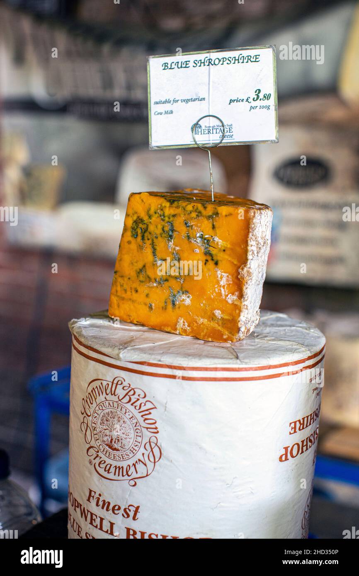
**Give the 3D distance separating the orange cheese wedge @ column 192, row 264 and the price card @ column 213, row 95.
Options: 144 mm | 315 mm | 30 mm | 65 mm**
144 mm

**What's the camera's distance to the white cheese wrapper @ column 193, row 431?
Options: 609 mm | 901 mm**
609 mm

**how far between point column 187, row 397 and the white cheese wrapper @ column 193, row 431
Options: 26 mm | 16 mm | 9 mm | 45 mm**
26 mm

**Is the gap between the camera and the price card @ column 213, row 95 smaller than 320 mm?
Options: Yes | No**
No

**Distance of point column 187, row 397 from the lens?
Options: 606 mm | 1360 mm | 2038 mm | 908 mm**
606 mm

**Given 2000 mm, is the orange cheese wedge @ column 192, row 264 nearer the camera than that?
Options: No | Yes**
Yes

